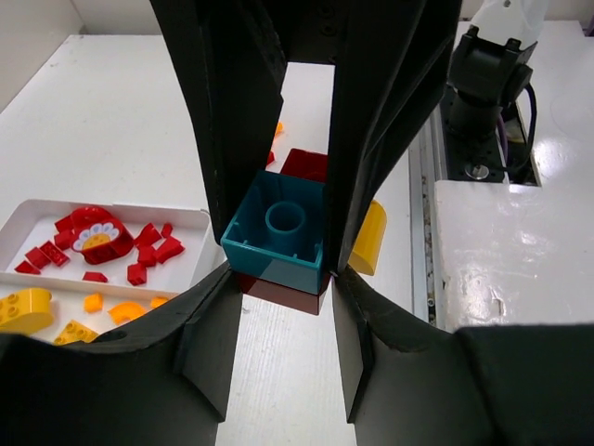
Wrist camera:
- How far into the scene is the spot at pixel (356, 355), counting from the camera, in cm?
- approximately 8.6 centimetres
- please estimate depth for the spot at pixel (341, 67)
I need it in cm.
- approximately 8.3 centimetres
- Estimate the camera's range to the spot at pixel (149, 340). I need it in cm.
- approximately 7.0 centimetres
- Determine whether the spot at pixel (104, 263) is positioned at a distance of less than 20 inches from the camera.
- yes
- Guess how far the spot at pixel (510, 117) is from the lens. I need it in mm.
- approximately 539 millimetres
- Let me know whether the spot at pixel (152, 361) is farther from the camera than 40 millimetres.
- yes
